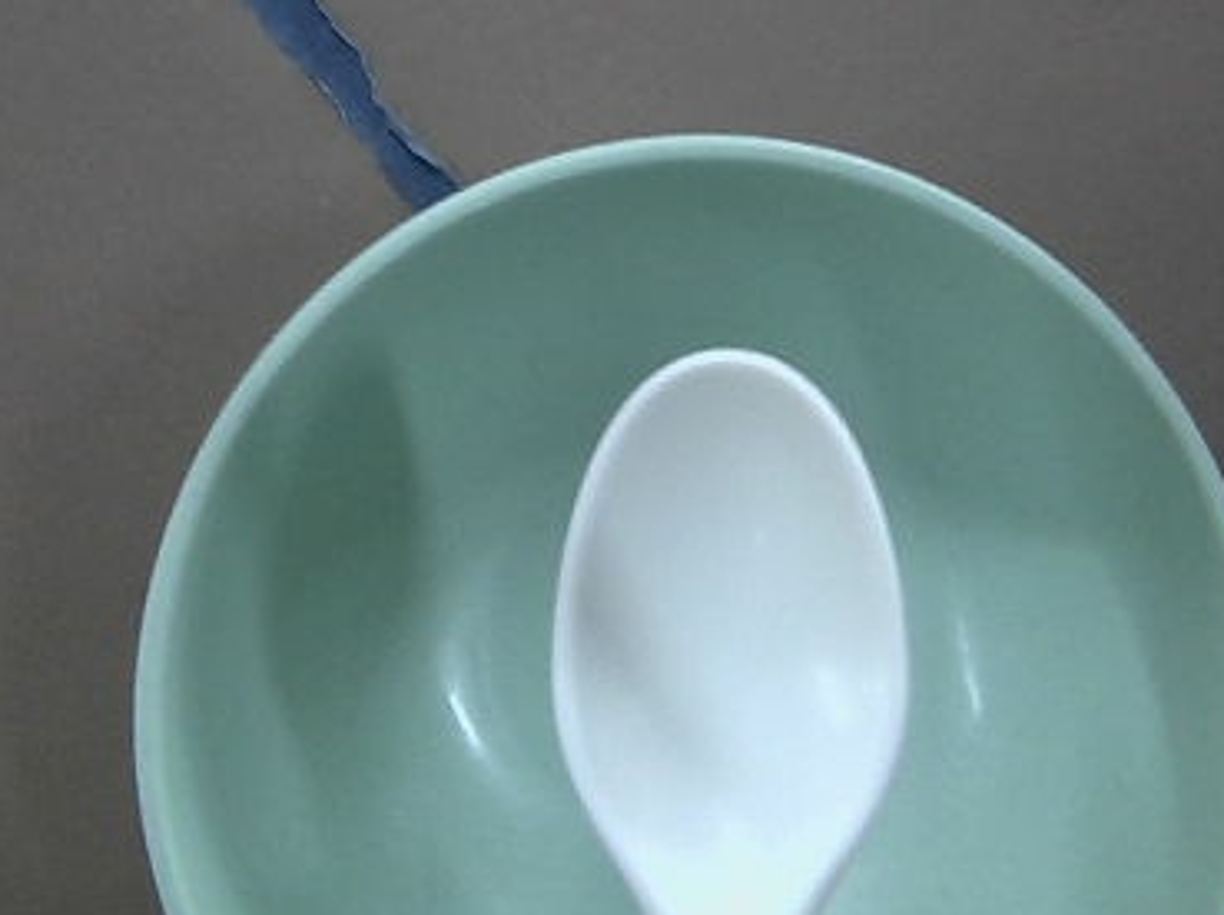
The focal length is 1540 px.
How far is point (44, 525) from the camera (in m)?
0.232
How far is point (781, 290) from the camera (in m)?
0.211
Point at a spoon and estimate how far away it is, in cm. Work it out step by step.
Position in the image: (731, 601)
Edges: (558, 729), (900, 729)
Size in the image = 900 - 558 = 342 px
Real size ≈ 3.8 cm
Distance from the camera = focal length * real size / size in the image = 1540 * 3.8 / 342 = 17.1 cm
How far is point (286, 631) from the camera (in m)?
0.206
